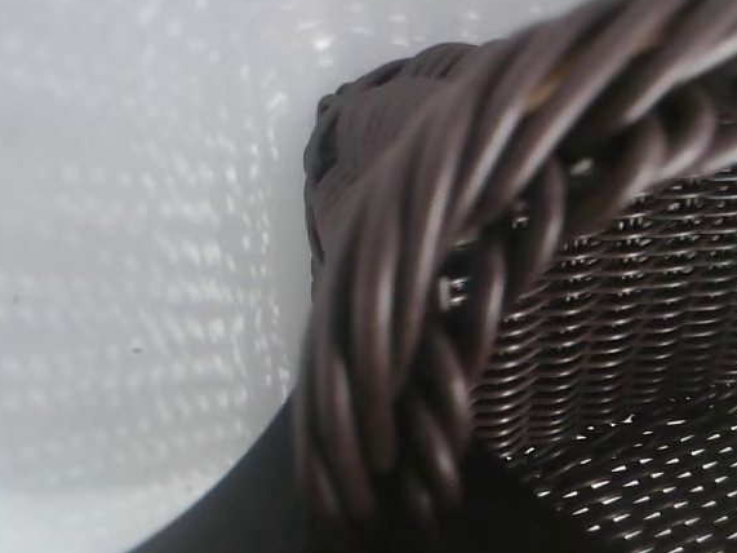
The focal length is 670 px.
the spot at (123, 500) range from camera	188 mm
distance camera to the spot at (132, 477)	186 mm
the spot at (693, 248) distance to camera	213 mm
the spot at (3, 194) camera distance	145 mm
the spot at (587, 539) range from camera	70 mm
